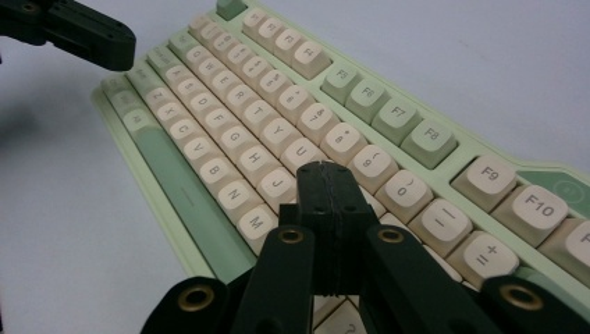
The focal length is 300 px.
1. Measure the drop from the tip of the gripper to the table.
~53mm
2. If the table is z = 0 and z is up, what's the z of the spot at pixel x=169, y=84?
~27mm
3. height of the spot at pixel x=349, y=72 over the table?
~39mm
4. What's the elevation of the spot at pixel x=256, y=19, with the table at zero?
~38mm
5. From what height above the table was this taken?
~151mm
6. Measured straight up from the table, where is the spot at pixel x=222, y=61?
~27mm
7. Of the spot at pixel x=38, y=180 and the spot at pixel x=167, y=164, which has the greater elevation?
the spot at pixel x=167, y=164
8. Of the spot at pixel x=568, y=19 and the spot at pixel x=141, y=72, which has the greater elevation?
the spot at pixel x=141, y=72
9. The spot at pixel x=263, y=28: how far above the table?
~37mm
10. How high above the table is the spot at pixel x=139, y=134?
~27mm
